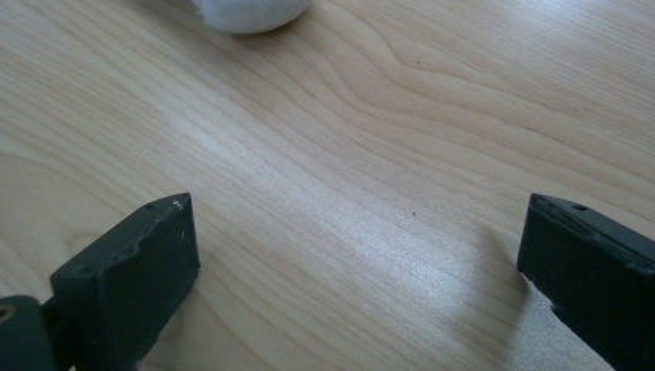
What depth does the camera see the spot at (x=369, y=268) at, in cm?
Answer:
9.9 centimeters
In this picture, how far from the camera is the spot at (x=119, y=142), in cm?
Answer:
11.6 centimeters
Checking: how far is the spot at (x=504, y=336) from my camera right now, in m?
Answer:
0.092 meters
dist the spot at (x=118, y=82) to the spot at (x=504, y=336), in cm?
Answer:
15.6 centimeters
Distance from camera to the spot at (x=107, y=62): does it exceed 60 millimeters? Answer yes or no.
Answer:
yes
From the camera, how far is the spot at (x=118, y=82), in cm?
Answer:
12.7 centimeters
